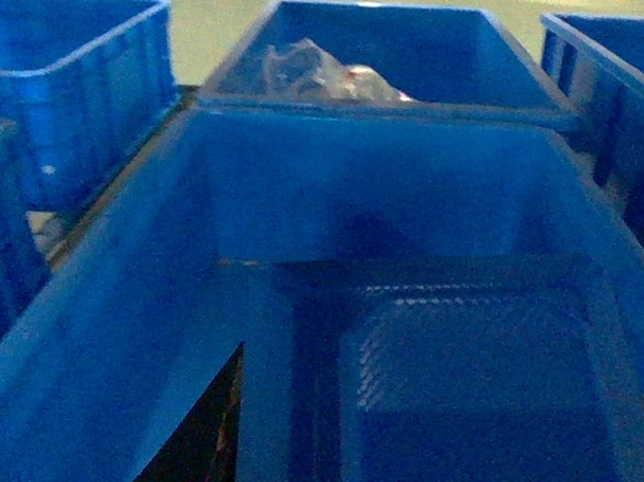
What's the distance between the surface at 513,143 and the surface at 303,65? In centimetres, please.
34.2 cm
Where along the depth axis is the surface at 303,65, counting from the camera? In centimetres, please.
73.6 cm
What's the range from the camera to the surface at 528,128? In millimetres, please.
482 mm
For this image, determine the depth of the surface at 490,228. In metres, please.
0.528 m
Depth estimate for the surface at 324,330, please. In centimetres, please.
6.7 cm
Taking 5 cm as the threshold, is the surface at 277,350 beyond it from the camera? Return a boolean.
true
